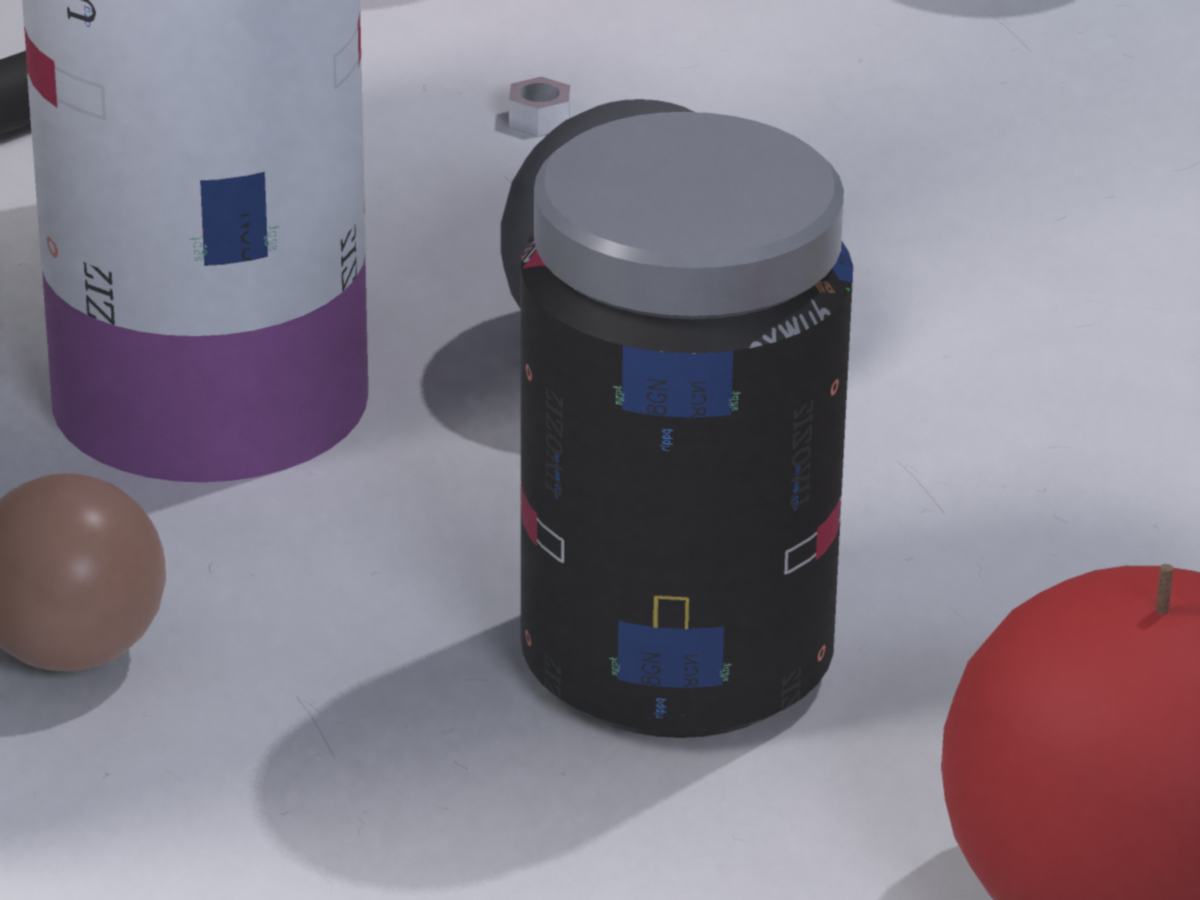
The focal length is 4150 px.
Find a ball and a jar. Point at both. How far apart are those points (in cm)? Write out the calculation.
Ball: pixel (76, 572), depth: about 87.7 cm
Jar: pixel (682, 422), depth: about 83.5 cm
Offset in the image plane: about 13.1 cm
Depth offset = 87.7 - 83.5 = 4.2 cm
Total distance = sqrt(offset in the image plane^2 + depth offset^2) = sqrt(13.1^2 + 4.2^2) = 13.8 cm
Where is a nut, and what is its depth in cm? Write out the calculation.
Location: (538, 105)
Opposite edges: (509, 106), (569, 106)
Span in the image = 569 - 509 = 60 px
Actual span: about 1.6 cm
Distance = focal length * actual span / span in the image = 4150 * 1.6 / 60 = 110.7 cm
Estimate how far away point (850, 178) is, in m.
1.092
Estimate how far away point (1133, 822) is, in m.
0.780
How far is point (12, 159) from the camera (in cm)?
109.5
